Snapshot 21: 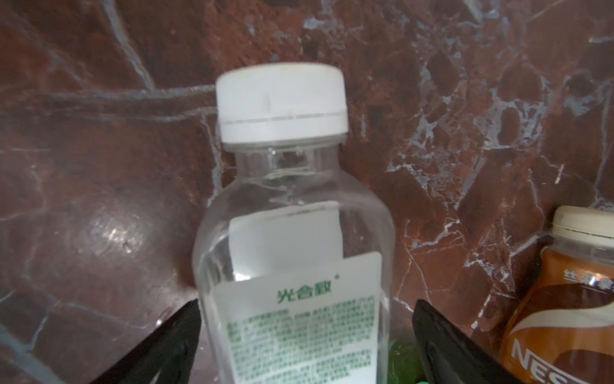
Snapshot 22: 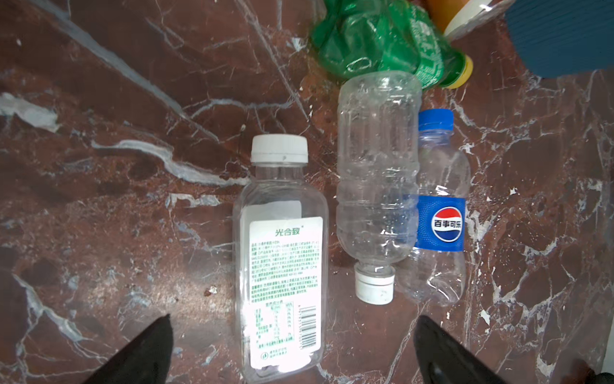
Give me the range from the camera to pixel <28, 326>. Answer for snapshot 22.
14.0cm

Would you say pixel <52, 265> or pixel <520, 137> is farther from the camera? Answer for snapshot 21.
pixel <520, 137>

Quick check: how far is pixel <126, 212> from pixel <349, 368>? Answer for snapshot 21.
10.6cm

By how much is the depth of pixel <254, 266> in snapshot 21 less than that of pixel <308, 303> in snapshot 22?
11.4cm

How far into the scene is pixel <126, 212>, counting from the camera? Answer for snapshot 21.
8.9cm

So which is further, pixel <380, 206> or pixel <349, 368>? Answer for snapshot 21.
pixel <380, 206>

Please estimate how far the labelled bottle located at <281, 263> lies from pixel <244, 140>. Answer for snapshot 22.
9.1cm

